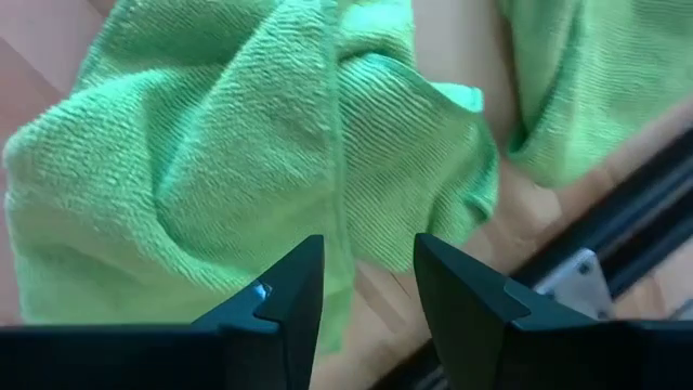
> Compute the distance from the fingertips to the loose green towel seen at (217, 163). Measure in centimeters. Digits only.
6.4
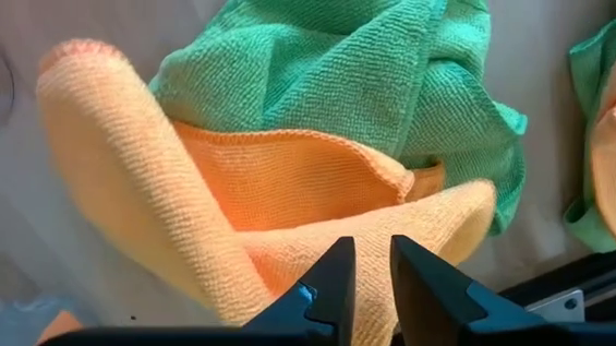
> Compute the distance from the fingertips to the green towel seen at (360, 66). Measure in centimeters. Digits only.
8.6
